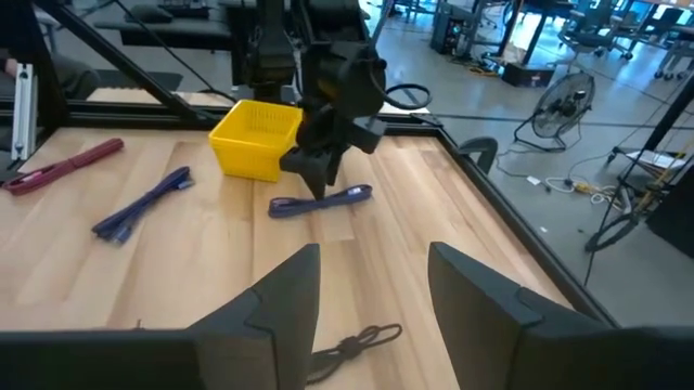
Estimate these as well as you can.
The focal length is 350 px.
Looking at this frame, how far are the fingertips from the yellow bin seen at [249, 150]?
A: 44.2 centimeters
B: 21.5 centimeters
A
